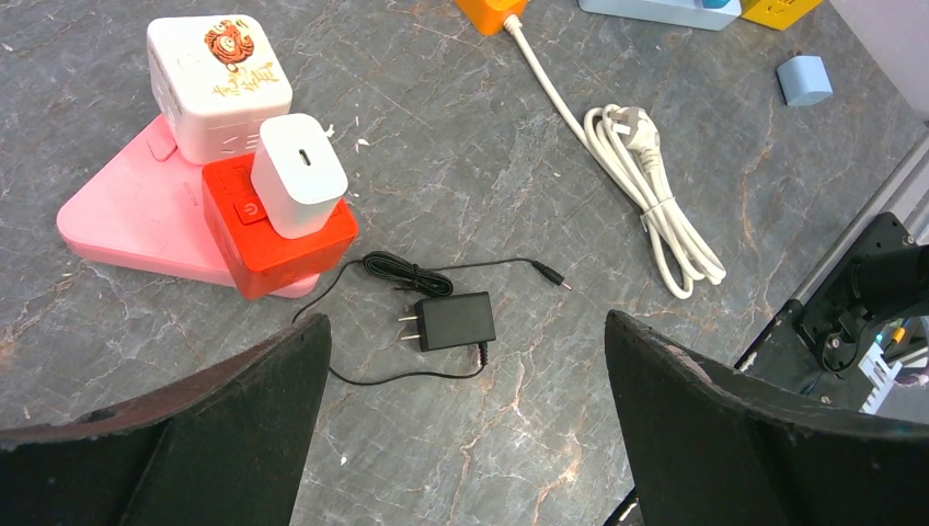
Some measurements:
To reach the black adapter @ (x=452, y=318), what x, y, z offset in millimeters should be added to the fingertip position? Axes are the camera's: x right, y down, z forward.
(-11, 17, 167)
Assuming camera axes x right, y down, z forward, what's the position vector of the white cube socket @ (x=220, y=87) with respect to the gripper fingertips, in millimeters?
(-126, -109, 89)
